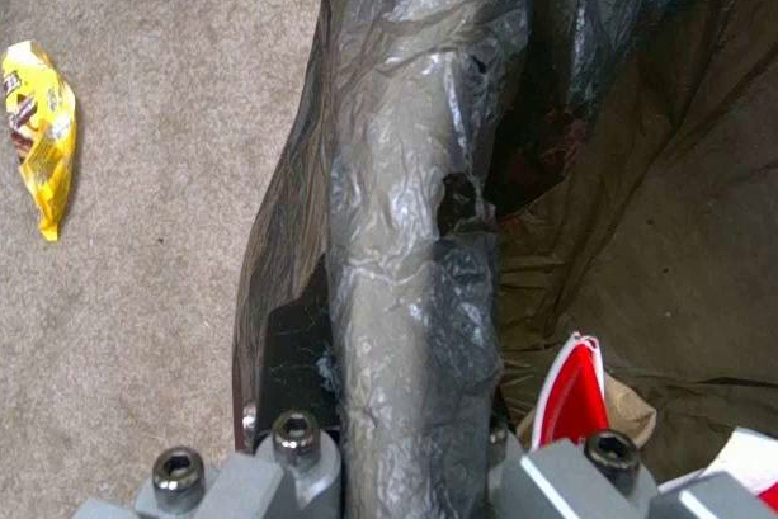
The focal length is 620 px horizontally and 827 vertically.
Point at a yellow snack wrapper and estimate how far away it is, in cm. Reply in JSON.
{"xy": [39, 133], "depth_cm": 63.7}
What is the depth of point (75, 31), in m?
0.74
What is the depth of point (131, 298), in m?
0.57
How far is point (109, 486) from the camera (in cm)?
49.6
